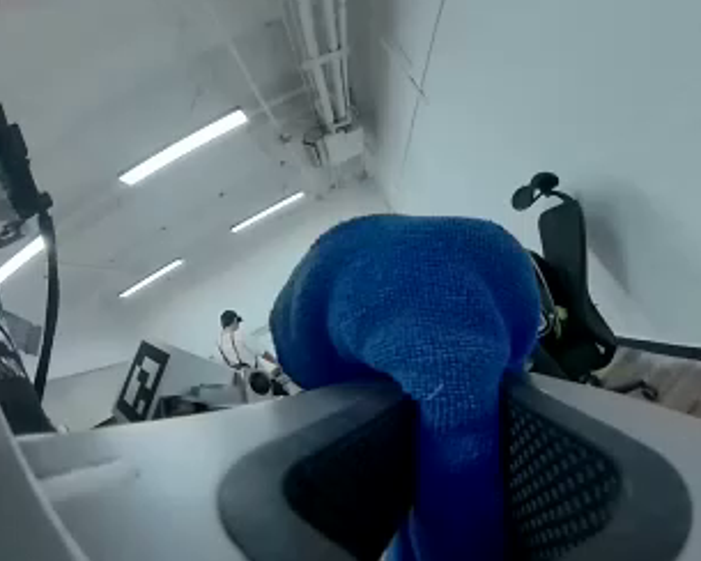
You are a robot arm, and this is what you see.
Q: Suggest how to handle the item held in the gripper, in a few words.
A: Grip it gently but firmly; it's soft.
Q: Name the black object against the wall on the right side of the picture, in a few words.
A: An office chair with a headrest.
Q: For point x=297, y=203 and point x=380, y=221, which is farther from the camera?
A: Point x=297, y=203 is further.
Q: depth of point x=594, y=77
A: Its depth is about 85.3 cm.
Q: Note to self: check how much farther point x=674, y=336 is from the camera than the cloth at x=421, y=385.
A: Just about 104.7 cm.
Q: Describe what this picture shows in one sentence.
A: A tilted view of a white-walled room shows a blue fabric item held between two dark gripper fingers, with an office chair, ceiling lights and a person in a cap in the background.
